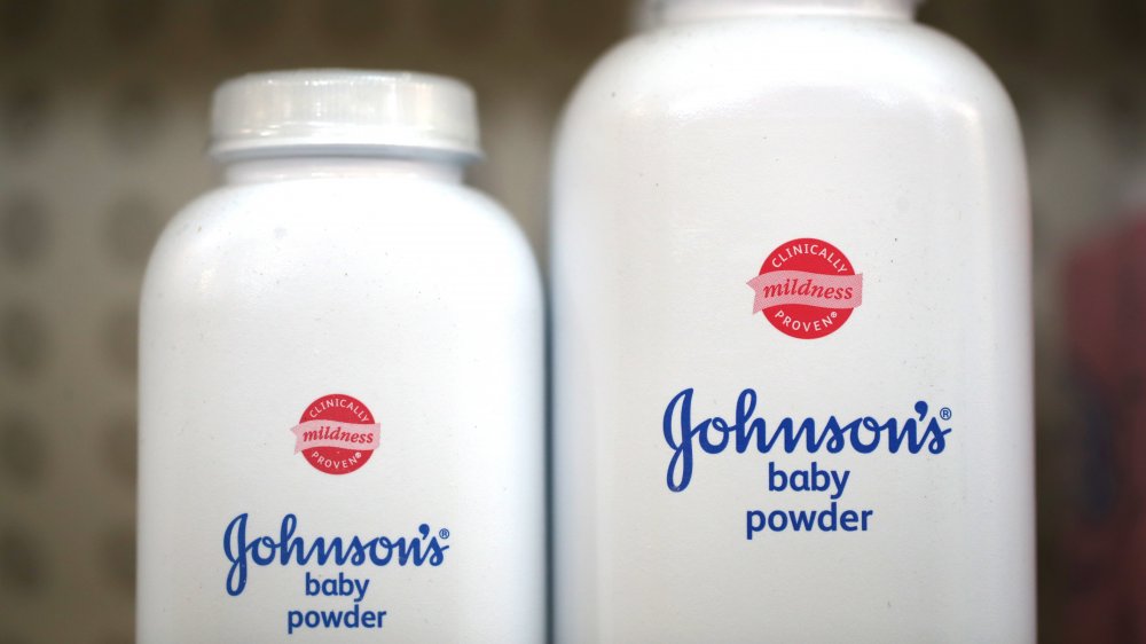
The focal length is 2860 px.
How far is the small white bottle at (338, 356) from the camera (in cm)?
46.6
